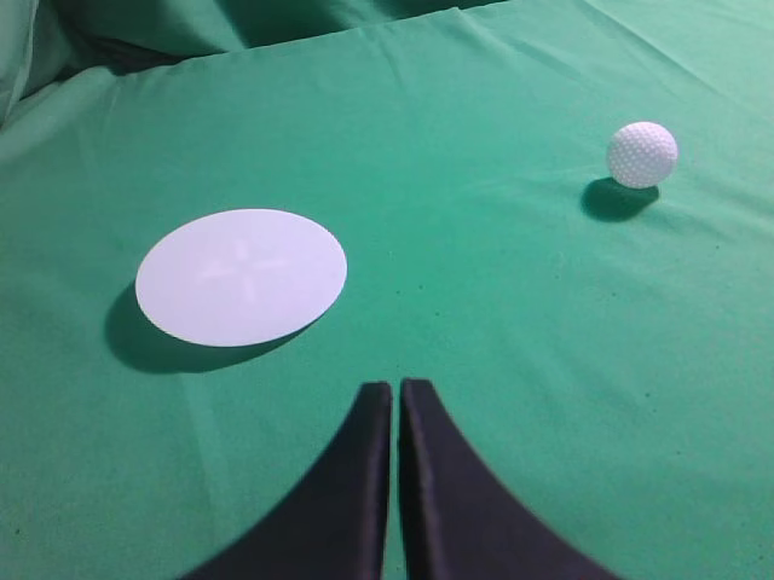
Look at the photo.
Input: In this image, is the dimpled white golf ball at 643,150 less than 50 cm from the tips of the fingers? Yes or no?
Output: Yes
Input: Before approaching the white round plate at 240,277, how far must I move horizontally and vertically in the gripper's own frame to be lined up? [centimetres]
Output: left 8.8 / down 5.3
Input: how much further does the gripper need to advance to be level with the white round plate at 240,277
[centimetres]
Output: 21.4
